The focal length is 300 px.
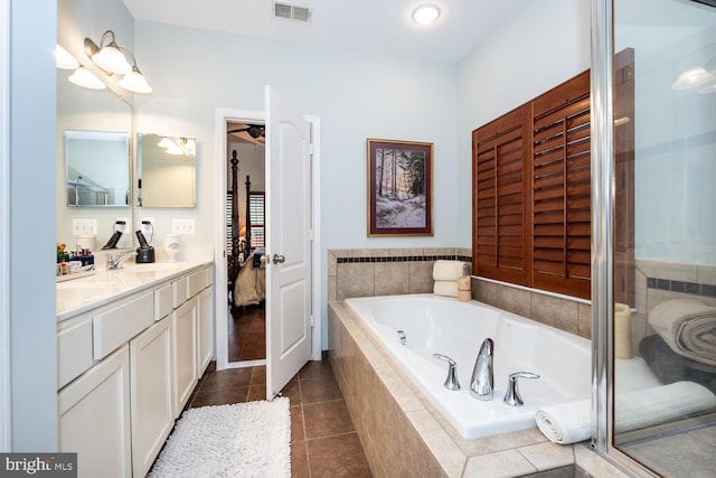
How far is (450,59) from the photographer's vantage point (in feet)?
9.06

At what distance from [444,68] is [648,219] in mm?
2328

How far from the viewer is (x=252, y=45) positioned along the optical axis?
2.43 meters

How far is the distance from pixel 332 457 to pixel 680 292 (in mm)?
1510

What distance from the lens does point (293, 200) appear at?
222cm

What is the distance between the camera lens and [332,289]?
258cm

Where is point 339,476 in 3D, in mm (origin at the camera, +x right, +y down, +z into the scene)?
(-80, 1027, 1312)

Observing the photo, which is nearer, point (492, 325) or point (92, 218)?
point (92, 218)

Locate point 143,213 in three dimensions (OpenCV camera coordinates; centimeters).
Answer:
(-161, -19, 228)

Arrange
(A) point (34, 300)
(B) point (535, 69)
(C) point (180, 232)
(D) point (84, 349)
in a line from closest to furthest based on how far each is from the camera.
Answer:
(A) point (34, 300), (D) point (84, 349), (B) point (535, 69), (C) point (180, 232)

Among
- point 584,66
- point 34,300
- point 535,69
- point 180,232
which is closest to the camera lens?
point 34,300

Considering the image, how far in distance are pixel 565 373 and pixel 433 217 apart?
158 centimetres

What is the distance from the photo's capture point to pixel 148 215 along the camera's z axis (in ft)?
7.49

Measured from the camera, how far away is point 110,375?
100 centimetres

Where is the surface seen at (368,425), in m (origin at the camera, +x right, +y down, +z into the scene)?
(0.05, 0.84, 1.37)

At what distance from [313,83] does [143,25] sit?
1.28 metres

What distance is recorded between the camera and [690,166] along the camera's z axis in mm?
1009

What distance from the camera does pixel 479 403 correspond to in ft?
3.29

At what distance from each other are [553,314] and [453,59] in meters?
2.31

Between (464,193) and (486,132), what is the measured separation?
54 centimetres

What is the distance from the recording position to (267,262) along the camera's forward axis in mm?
1884

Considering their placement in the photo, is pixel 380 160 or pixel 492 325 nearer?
pixel 492 325

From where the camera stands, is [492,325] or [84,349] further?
[492,325]
